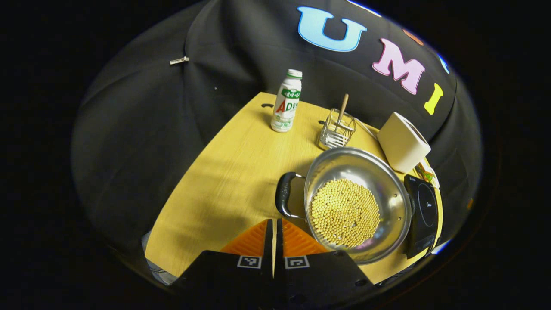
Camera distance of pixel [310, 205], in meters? 0.245
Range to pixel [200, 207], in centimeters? 19.9
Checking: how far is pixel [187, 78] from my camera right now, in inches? 16.9
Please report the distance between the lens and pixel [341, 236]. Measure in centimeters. 20.3
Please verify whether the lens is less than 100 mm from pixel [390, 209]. No.
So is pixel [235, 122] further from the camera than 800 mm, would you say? No.
